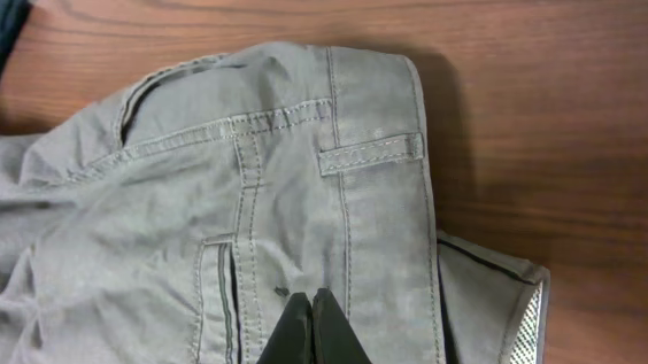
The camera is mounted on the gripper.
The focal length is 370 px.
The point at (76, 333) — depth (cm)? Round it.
24
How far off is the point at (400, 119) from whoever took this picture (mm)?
181
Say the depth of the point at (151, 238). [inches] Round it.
9
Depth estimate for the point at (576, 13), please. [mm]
183
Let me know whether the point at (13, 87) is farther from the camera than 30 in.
No.
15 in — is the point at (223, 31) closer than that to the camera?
Yes.
